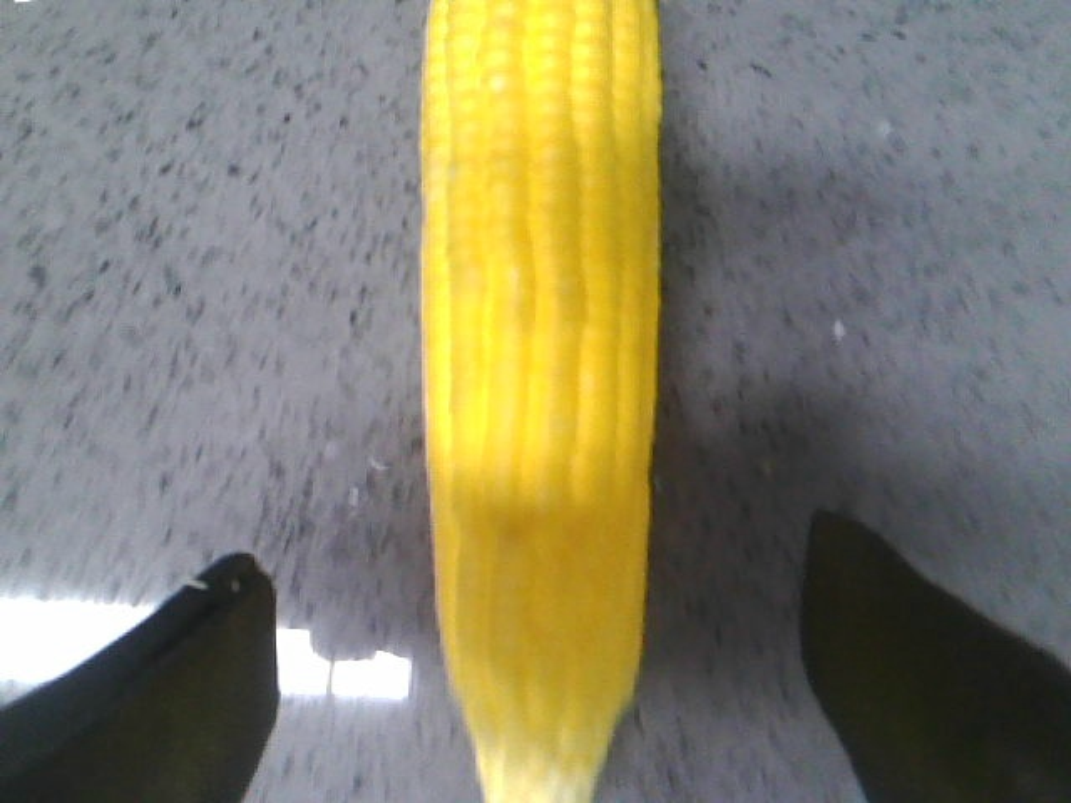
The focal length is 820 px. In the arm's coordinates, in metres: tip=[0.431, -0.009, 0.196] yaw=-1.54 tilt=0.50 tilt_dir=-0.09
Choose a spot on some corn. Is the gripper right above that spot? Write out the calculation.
Corn: at (541, 87)
Spot straight below the gripper: (538, 583)
Gap right in the picture ≈ 0.002 m
Gap up in the picture ≈ 0.090 m
Picture right, in the arm's axes = (cos(yaw), sin(yaw)) = (cos(-1.54), sin(-1.54)) = (0.031, -1.000)
Picture up, in the arm's axes = (-sin(yaw), cos(yaw)) = (1.000, 0.031)
Move = gap right * picture right + gap up * picture up = 0.002 * (0.031, -1.000) + 0.090 * (1.000, 0.031) = (0.090, 0.001) m
Goal = tip + move = (0.431, -0.009) + (0.090, 0.001) = (0.521, -0.008) m
Distance to move = sqrt(0.090^2 + 0.001^2) = 0.090 m
Lined up (within 0.02 m)? 0.090 >= 0.02, so no
